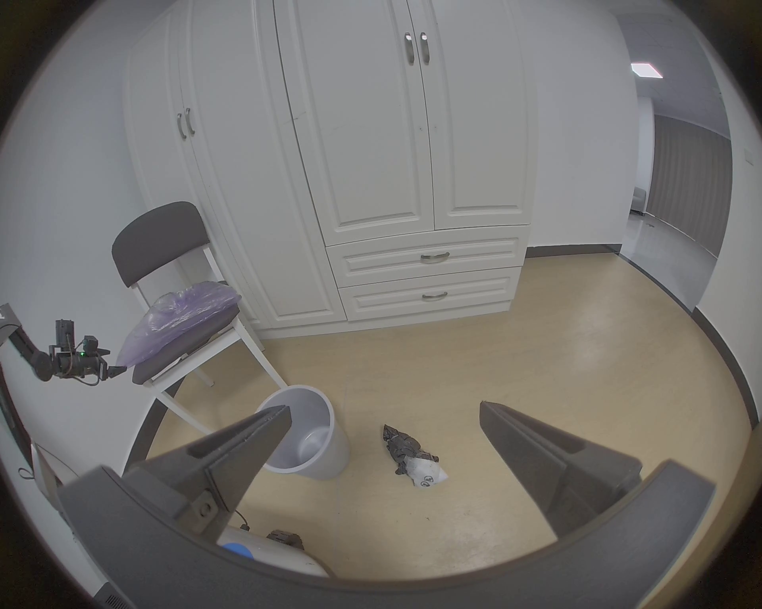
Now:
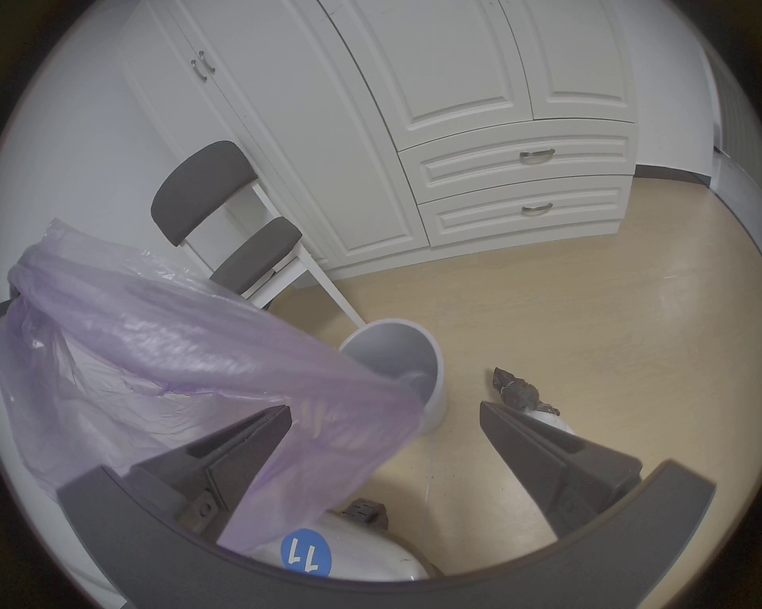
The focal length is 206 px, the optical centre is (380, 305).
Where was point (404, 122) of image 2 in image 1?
[333, 225]
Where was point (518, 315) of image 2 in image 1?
[412, 382]
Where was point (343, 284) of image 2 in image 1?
[272, 343]
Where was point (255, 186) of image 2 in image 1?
[206, 249]
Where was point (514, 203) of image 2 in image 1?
[416, 292]
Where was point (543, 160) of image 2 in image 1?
[440, 261]
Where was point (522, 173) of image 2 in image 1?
[423, 270]
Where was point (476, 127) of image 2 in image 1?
[387, 235]
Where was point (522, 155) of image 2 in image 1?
[422, 257]
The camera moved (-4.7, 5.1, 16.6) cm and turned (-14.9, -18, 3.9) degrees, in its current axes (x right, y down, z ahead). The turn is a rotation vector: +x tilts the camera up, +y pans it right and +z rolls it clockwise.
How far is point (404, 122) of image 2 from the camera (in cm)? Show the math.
Same point in image 1: (333, 225)
Lens distortion: too large to triangulate
Estimated depth ~ 43.8 cm
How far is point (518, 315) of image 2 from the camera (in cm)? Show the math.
Same point in image 1: (412, 382)
Lens distortion: too large to triangulate
Estimated depth ~ 53.8 cm
